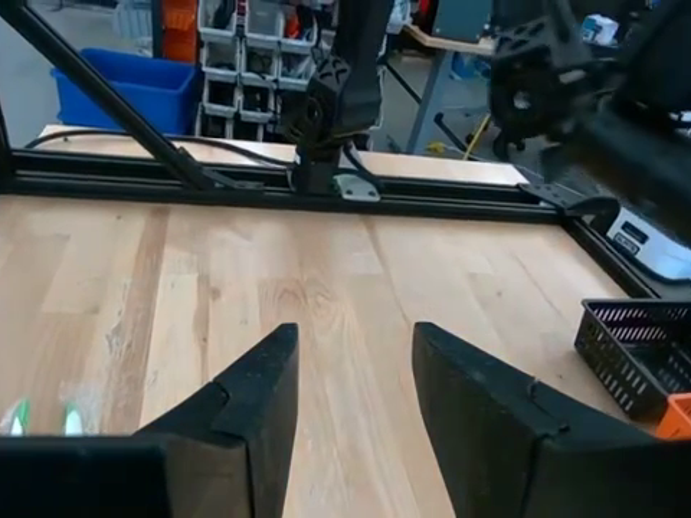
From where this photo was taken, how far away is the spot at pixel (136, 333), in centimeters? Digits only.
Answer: 37.7
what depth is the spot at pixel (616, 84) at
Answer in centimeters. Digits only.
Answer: 31.9
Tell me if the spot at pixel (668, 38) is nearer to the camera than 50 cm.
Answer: Yes
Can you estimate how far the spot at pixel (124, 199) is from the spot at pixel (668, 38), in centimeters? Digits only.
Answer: 50.5
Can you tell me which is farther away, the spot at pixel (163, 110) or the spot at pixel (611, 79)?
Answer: spot at pixel (163, 110)
